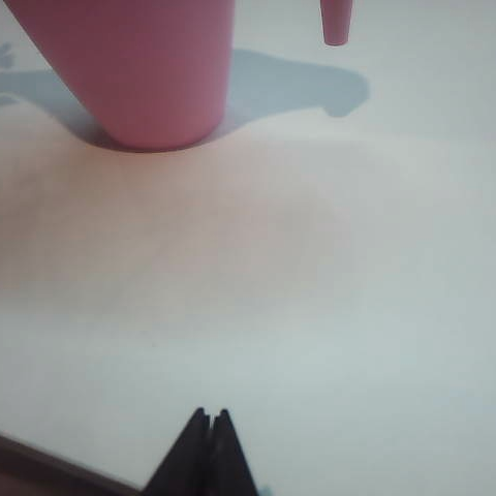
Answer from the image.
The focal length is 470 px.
Teleop check: in the wrist view, should I jog up or down to line up with the watering can, and how far?
Up by 2.9cm
Distance of the pink handle from the gripper fingertips?
22.3cm
If the end effector travels 11cm straight along where it's pointed, does it stop short of the watering can? (Y/N)
Y
Estimate the left/right move needed to align the gripper with the watering can.
Left by 3.8cm
